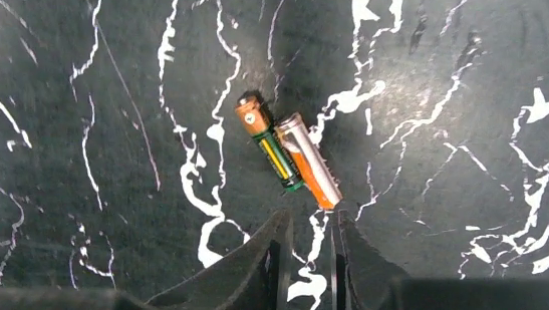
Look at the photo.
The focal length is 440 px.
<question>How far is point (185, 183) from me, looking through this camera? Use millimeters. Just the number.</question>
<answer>199</answer>
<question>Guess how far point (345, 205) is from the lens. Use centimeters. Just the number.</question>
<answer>19.6</answer>
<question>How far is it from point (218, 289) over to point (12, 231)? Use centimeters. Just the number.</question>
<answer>17.9</answer>
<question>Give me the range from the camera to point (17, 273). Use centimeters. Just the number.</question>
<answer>23.1</answer>
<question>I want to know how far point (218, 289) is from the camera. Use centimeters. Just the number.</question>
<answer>8.0</answer>
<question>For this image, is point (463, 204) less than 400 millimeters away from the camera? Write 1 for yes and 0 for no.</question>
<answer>1</answer>
